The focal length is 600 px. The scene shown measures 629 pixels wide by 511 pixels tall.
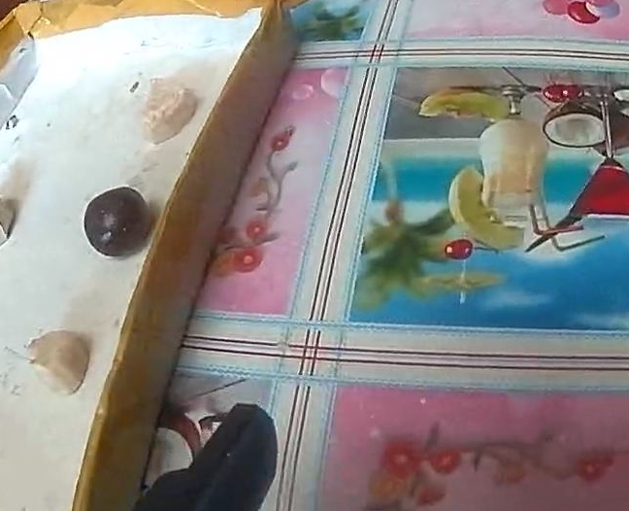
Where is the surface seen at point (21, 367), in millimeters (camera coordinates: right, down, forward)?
(-122, 44, 221)

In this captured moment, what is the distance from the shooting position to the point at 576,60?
0.24 meters

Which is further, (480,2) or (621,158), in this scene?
(480,2)

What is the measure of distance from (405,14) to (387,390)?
0.636 ft

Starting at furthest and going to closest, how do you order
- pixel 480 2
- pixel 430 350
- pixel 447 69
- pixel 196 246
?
pixel 480 2 → pixel 447 69 → pixel 196 246 → pixel 430 350

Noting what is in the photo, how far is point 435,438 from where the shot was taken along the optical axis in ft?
0.55

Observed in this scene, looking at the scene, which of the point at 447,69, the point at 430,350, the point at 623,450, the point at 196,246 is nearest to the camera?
the point at 623,450

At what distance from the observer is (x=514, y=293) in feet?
0.61

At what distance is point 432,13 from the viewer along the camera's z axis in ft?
0.91

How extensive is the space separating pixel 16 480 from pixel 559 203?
227mm

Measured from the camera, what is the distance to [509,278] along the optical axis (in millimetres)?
190

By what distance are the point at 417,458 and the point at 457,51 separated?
181 millimetres

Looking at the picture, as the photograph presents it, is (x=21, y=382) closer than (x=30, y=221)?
Yes

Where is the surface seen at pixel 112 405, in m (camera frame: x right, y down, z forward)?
(-0.060, 0.042, 0.162)

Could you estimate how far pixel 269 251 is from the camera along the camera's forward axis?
221 mm

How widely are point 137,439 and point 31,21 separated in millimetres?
255

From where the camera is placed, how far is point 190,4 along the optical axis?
0.919 ft

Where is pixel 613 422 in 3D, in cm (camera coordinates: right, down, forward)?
(8.5, 5.0, 15.4)

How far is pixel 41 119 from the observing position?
305 mm

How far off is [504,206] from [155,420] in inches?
5.58

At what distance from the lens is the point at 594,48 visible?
238 millimetres

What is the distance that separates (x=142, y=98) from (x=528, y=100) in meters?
0.19

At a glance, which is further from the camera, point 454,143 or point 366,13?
point 366,13
